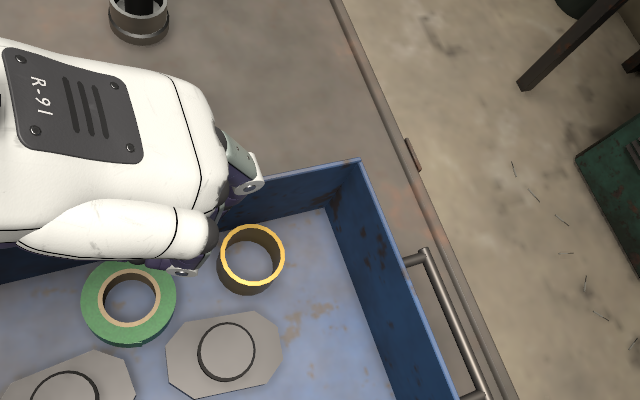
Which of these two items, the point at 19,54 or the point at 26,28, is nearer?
the point at 19,54

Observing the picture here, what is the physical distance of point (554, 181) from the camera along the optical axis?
6.141 feet

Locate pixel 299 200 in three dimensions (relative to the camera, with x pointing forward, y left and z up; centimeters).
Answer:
(41.3, 1.6, 0.0)

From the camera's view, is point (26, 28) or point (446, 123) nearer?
point (26, 28)

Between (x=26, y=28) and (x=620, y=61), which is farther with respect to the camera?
(x=620, y=61)

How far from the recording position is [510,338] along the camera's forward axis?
1570 millimetres

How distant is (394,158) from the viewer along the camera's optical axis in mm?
501

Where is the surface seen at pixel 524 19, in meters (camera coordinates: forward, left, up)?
(2.188, -0.849, 0.749)

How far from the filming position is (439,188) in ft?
5.64

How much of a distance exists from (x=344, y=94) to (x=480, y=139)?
4.751 feet

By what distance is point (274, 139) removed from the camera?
0.47 metres

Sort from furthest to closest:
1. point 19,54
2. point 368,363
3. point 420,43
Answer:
point 420,43 > point 368,363 > point 19,54

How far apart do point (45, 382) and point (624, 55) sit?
8.407 ft

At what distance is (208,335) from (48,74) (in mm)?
244

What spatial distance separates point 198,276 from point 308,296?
0.286ft

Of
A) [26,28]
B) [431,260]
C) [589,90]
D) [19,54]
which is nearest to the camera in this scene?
[19,54]

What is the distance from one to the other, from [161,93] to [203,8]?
1.148 feet

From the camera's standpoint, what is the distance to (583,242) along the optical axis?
70.74 inches

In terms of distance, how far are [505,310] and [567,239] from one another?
38.3 centimetres

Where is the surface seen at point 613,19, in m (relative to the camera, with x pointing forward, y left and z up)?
(2.363, -1.315, 0.809)

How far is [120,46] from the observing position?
18.37 inches

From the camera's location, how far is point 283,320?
40.5 cm

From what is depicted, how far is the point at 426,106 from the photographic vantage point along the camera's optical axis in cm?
184.6
